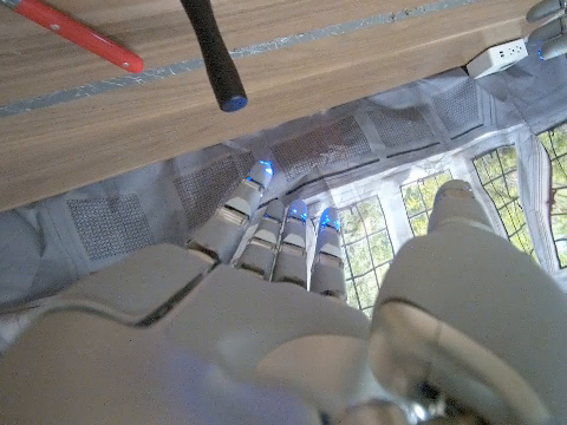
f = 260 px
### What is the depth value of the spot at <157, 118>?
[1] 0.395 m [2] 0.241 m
1

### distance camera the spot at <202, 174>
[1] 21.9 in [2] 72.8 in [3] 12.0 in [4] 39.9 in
1

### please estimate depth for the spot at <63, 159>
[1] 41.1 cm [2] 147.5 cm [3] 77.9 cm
1

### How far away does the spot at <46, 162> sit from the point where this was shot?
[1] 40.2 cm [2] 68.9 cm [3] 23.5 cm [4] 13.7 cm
1

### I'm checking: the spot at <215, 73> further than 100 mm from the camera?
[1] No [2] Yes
2

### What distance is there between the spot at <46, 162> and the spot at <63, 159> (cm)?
1.7 cm

